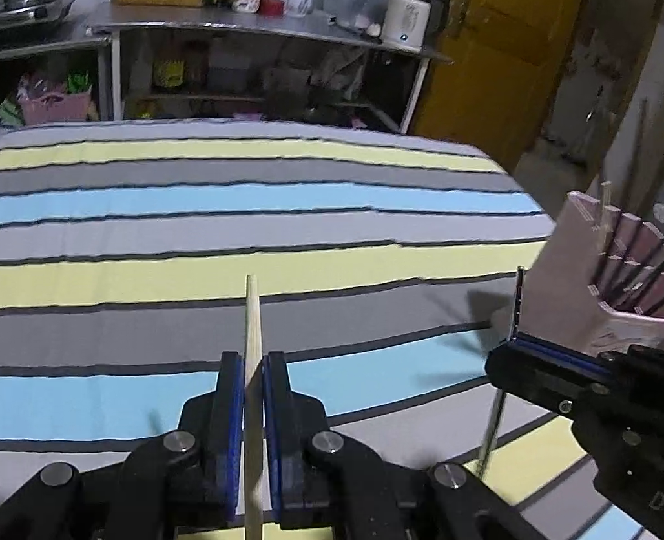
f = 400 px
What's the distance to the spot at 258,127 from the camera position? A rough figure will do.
50 cm, roughly.
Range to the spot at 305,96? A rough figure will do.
It's roughly 139 cm from the lens.
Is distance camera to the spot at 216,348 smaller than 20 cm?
No.
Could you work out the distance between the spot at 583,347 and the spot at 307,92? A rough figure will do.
Just about 142 cm.
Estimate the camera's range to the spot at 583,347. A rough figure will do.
Close to 25 cm.
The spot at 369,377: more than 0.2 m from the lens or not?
Yes.
